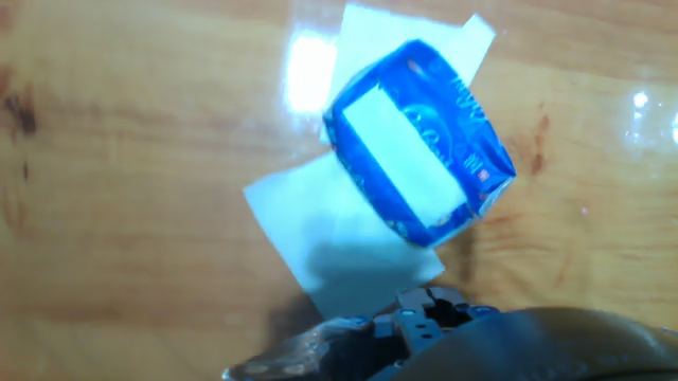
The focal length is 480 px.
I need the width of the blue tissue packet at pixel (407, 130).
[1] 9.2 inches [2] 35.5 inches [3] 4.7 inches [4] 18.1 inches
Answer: [3] 4.7 inches
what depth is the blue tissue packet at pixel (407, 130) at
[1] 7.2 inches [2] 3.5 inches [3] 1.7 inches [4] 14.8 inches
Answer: [4] 14.8 inches
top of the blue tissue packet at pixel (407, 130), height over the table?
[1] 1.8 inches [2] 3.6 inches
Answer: [1] 1.8 inches
